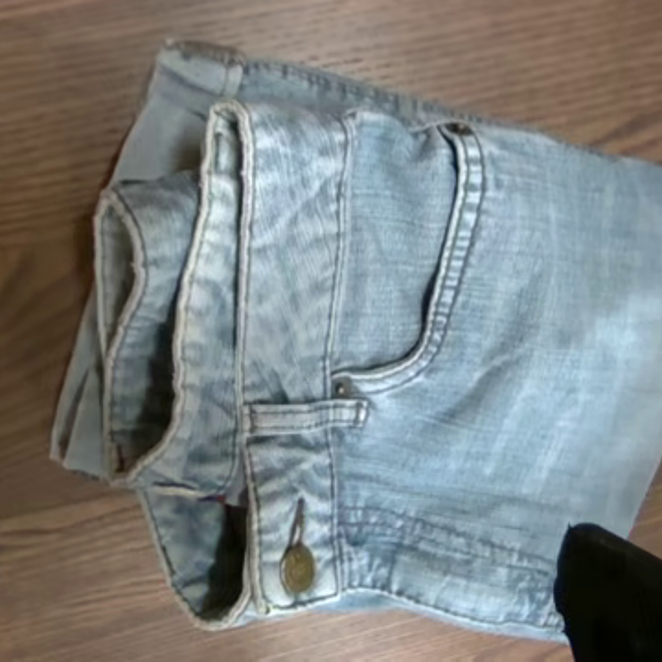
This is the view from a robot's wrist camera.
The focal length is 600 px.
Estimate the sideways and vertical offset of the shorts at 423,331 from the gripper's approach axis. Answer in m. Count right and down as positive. (0.06, 0.04)
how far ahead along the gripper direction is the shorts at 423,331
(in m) 0.16
